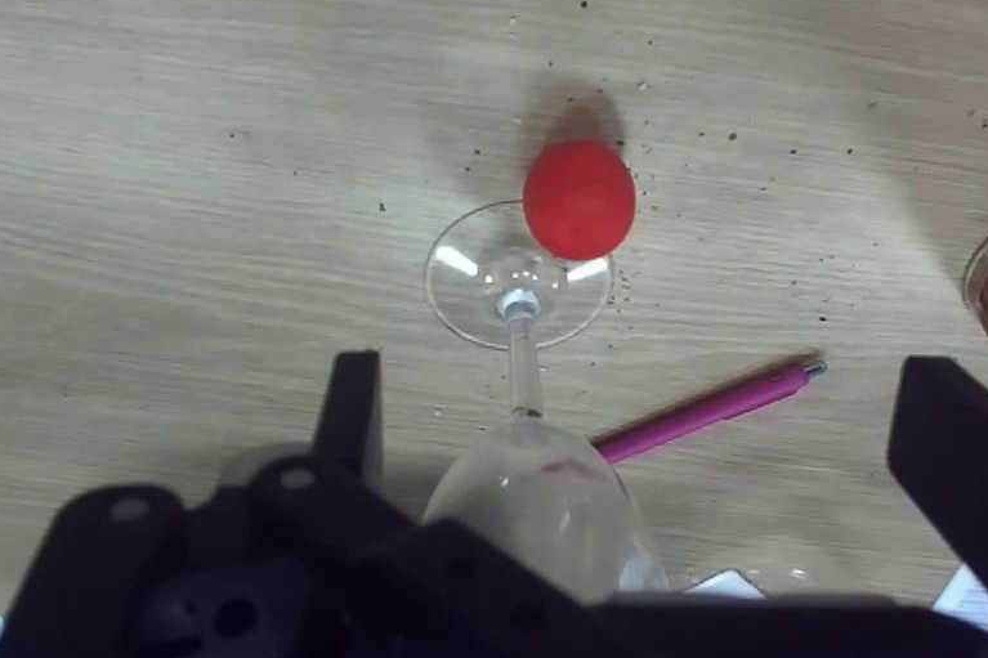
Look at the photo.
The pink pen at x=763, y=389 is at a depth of 42 centimeters.
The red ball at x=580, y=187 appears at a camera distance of 33 centimeters.
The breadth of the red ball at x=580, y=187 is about 4 centimeters.
